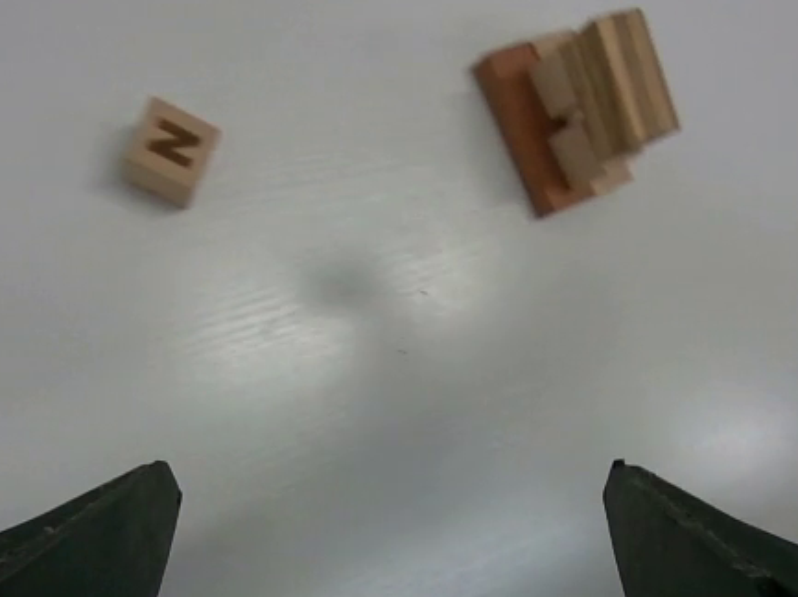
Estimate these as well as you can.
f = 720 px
[request] Guess how far the small cube @ column 174, row 142 is from the lens.
A) 0.475 m
B) 0.293 m
[reply] B) 0.293 m
[request] Determine the physical width of the small cube @ column 174, row 142.
A) 0.056 m
B) 0.105 m
C) 0.015 m
D) 0.029 m
[reply] D) 0.029 m
